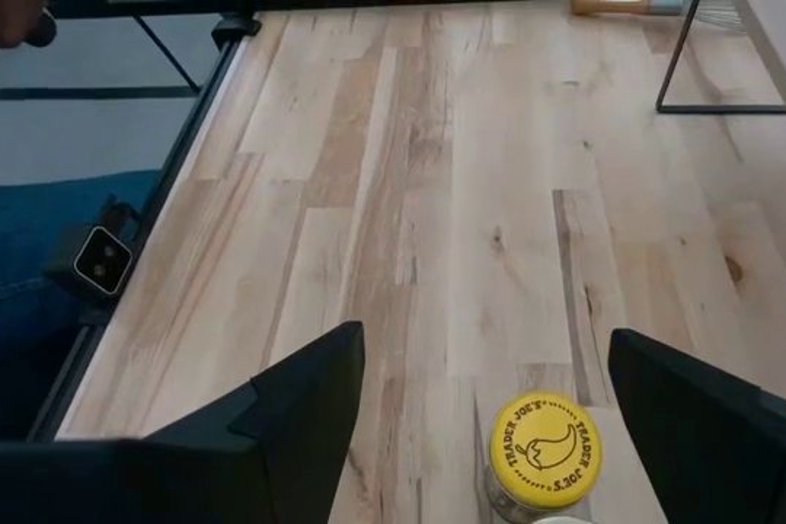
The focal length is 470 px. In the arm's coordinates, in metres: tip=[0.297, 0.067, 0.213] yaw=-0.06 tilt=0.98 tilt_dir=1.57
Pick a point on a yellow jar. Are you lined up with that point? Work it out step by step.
Yellow jar: pixel (546, 444)
Going straight down, the gripper lands at: (492, 464)
Offset right in the image ≈ 0.024 m
Offset up in the image ≈ 0.007 m
Image right, in the arm's axes = (cos(yaw), sin(yaw)) = (cos(-0.06), sin(-0.06)) = (0.998, -0.060)
Image up, in the arm's axes = (-sin(yaw), cos(yaw)) = (0.060, 0.998)
Move = offset right × image right + offset up × image up = 0.024 × (0.998, -0.060) + 0.007 × (0.060, 0.998) = (0.024, 0.006) m
New position = tip + move = (0.297, 0.067) + (0.024, 0.006) = (0.321, 0.073) m
Distance to move = √(0.024² + 0.006²) = 0.025 m
Lined up (within 0.02 m)? 0.025 ≥ 0.02, so no
